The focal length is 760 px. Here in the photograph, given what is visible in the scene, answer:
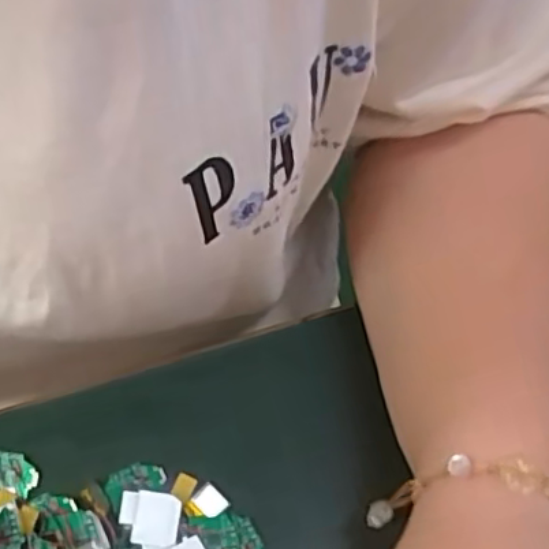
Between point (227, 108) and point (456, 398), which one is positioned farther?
point (456, 398)

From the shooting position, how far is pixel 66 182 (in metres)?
0.220

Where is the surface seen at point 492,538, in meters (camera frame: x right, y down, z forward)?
(0.066, 0.080, 0.227)

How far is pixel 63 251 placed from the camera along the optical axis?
0.235 m

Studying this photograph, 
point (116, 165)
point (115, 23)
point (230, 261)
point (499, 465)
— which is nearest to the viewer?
point (115, 23)

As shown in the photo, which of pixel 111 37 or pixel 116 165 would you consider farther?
pixel 116 165

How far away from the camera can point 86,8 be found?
7.80 inches

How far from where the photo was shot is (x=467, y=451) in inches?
9.89

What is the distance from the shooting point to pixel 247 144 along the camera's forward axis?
9.73 inches

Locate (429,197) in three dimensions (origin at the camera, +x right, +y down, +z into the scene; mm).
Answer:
(60, -29, 316)

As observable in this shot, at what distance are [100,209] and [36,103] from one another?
36mm

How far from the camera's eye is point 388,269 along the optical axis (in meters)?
0.317

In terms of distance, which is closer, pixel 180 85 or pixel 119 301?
pixel 180 85

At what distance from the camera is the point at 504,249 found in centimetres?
29.4

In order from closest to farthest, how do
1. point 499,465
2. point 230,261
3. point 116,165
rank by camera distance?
point 116,165 < point 499,465 < point 230,261

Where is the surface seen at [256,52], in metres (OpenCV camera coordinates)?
(-0.006, -0.062, 0.230)

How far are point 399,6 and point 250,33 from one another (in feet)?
0.226

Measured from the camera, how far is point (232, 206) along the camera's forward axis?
0.853 ft

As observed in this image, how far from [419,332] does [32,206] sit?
0.483 ft

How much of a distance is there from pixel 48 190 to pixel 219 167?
5.4cm

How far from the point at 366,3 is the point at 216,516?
196 millimetres

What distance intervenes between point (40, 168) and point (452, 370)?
151mm

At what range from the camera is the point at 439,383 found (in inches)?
10.68
